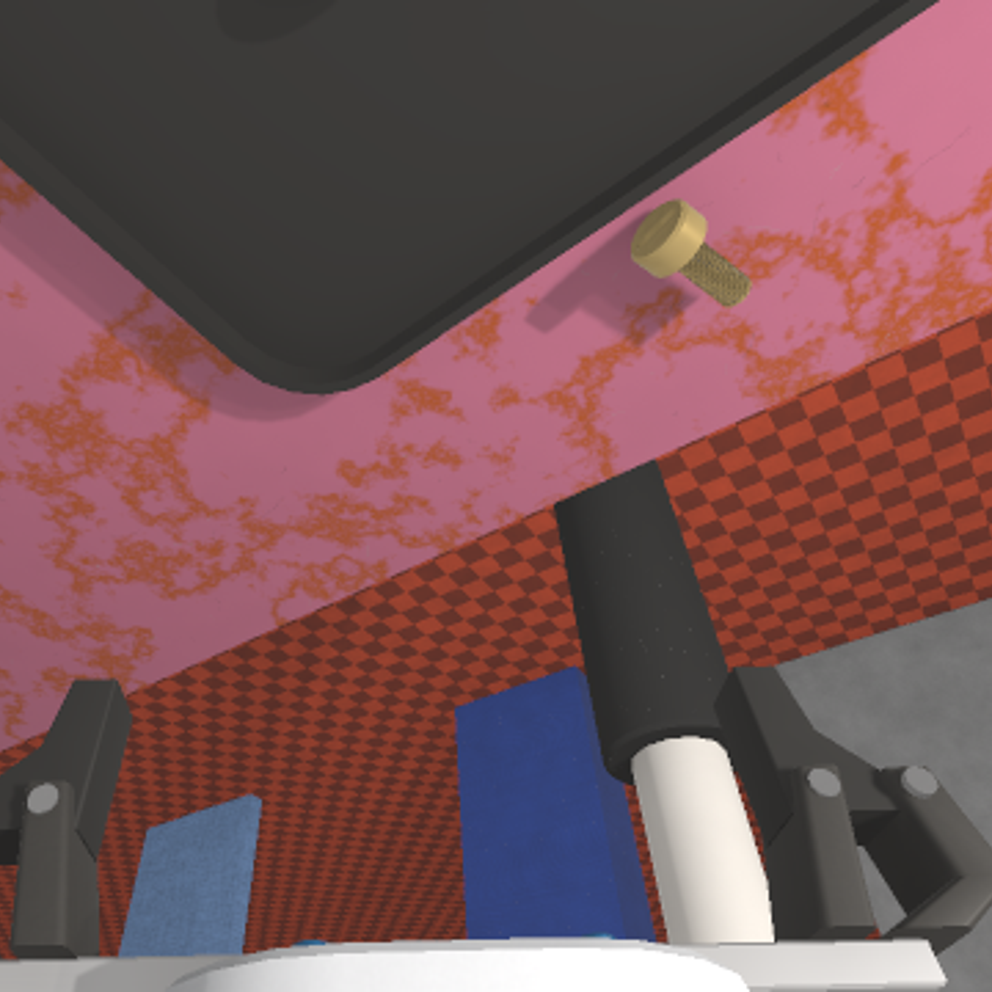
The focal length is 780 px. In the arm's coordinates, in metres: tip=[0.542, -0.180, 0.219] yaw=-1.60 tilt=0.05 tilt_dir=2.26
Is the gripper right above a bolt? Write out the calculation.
Bolt: at (684, 252)
Where the gripper would land: (414, 246)
Offset right in the picture ≈ 0.084 m
Offset up in the picture ≈ 0.008 m
Picture right, in the arm's axes = (cos(yaw), sin(yaw)) = (cos(-1.60), sin(-1.60)) = (-0.029, -1.000)
Picture up, in the arm's axes = (-sin(yaw), cos(yaw)) = (1.000, -0.029)
Move = offset right × picture right + offset up × picture up = 0.084 × (-0.029, -1.000) + 0.008 × (1.000, -0.029) = (0.006, -0.084) m
Target = tip + move = (0.542, -0.180) + (0.006, -0.084) = (0.548, -0.264) m
Length of the move = √(0.006² + (-0.084)²) = 0.084 m
Lined up (within 0.02 m)? 0.084 ≥ 0.02, so no
